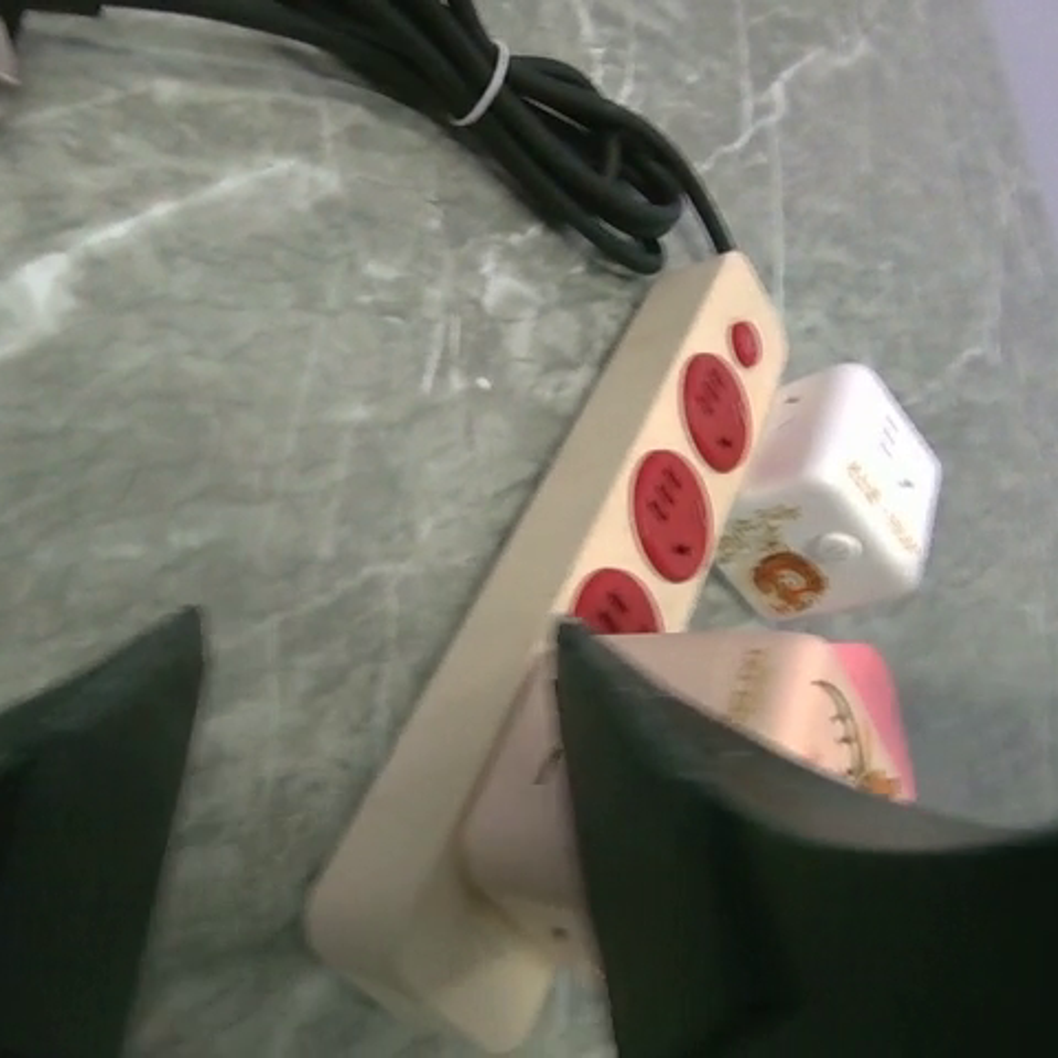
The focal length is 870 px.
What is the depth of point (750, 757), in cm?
8.8
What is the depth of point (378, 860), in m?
0.170
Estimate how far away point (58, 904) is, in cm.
9.0
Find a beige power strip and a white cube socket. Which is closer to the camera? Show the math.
Beige power strip: pixel (613, 541), depth ~ 22.0 cm
White cube socket: pixel (827, 534), depth ~ 25.5 cm
Comparison: 22.0 < 25.5
Closer: beige power strip
